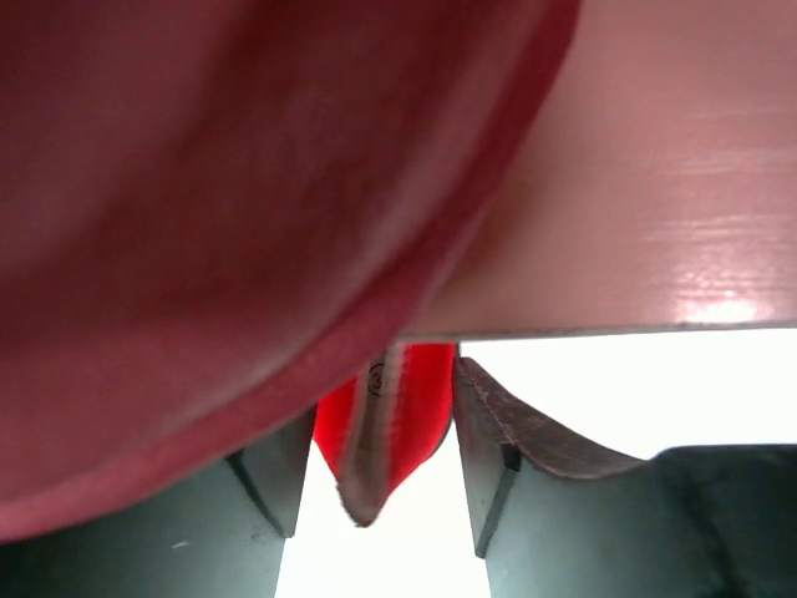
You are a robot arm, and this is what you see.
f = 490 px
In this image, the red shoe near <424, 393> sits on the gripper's right.
